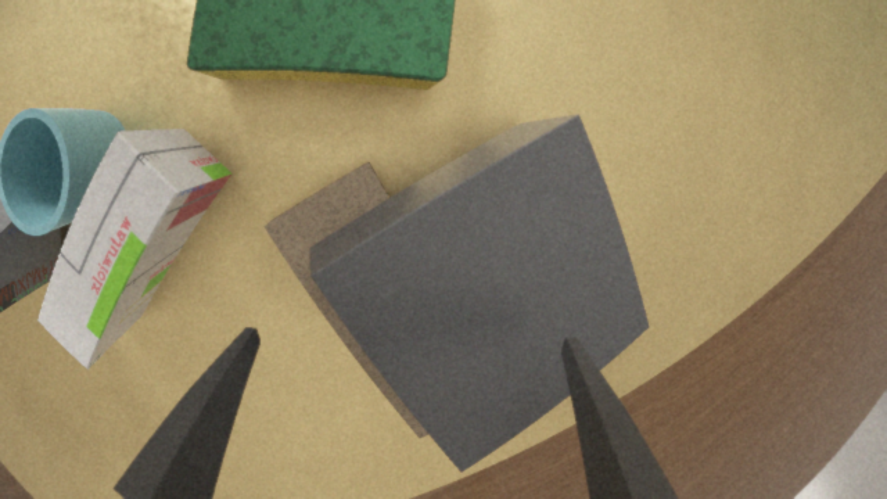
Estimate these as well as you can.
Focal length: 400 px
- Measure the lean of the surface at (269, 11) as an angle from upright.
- 90°
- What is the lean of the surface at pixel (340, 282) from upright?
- 80°
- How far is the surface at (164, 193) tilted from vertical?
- 89°
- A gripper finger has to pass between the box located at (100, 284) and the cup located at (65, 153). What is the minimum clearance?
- 0.009 metres
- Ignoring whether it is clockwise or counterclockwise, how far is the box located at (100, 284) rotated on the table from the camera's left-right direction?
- 46°
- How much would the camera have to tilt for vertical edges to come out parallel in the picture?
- 71°
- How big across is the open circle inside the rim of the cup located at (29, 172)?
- 0.044 metres
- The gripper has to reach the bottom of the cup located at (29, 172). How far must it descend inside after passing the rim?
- 0.047 metres
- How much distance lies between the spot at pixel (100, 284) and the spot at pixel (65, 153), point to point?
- 0.051 metres
